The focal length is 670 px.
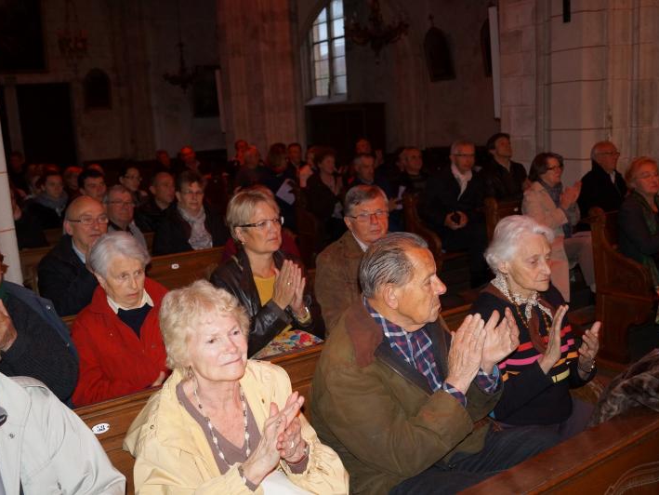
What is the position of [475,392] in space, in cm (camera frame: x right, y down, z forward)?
(54, 53, 248)

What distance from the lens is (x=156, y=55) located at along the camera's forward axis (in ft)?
61.6

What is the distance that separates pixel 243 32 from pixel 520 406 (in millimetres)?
10433

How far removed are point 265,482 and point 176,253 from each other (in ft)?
10.3

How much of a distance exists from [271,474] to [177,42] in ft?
60.8

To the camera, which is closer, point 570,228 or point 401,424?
point 401,424

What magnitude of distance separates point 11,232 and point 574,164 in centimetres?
552

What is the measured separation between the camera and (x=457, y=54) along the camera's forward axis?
1390 centimetres

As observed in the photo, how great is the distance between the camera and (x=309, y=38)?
1828cm

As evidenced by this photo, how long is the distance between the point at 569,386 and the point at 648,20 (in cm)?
529

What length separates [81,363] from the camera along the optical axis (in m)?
2.92

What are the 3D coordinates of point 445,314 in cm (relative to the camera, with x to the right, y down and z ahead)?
(57, 33, 329)

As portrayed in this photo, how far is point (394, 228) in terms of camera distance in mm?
6796

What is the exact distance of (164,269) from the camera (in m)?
4.75

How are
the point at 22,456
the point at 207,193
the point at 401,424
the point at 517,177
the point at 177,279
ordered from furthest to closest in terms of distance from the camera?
the point at 207,193
the point at 517,177
the point at 177,279
the point at 401,424
the point at 22,456

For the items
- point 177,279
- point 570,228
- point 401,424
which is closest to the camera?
point 401,424

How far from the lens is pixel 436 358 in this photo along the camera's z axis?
8.53ft

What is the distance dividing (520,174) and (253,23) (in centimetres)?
654

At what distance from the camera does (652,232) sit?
498cm

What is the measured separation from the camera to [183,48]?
1892cm

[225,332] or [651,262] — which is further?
[651,262]

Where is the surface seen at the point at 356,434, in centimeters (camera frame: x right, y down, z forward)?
(9, 62, 224)
